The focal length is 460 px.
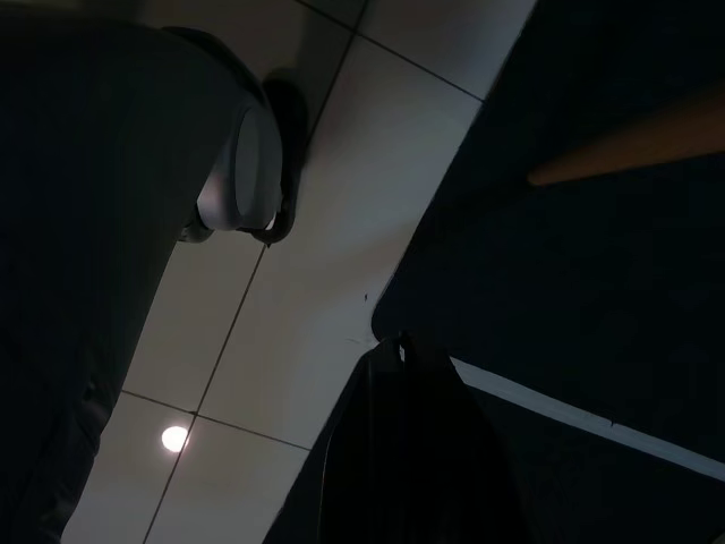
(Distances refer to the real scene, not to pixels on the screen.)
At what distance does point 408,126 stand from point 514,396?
1.476ft

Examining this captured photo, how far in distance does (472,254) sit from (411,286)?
9.5 centimetres

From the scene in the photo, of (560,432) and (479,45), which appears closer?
(479,45)

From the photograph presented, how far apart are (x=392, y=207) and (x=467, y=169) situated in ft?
0.356

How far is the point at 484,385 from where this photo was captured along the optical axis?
708 mm

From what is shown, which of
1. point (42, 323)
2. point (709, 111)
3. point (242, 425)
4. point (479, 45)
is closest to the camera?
point (42, 323)

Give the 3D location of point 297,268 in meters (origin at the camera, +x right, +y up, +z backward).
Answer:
(-0.085, -0.008, -0.623)

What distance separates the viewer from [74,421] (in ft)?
0.322

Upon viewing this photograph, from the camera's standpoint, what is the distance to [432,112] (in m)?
0.567

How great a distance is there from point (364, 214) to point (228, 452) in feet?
1.434

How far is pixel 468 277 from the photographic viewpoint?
2.108ft

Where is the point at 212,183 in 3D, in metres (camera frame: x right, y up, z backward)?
(-0.070, 0.038, -0.218)

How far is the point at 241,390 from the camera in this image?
68.3cm

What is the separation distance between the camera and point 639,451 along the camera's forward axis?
0.793 m

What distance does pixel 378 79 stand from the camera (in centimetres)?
54.9

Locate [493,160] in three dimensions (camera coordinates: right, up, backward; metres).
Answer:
(0.173, 0.132, -0.591)

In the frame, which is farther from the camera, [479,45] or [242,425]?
[242,425]

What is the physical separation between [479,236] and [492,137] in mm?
130

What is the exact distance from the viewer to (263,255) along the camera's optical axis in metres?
0.614

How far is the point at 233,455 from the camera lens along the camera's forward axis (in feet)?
2.363

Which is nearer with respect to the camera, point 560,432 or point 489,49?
point 489,49

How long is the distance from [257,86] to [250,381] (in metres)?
0.520

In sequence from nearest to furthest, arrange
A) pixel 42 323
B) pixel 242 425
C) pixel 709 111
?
pixel 42 323, pixel 709 111, pixel 242 425
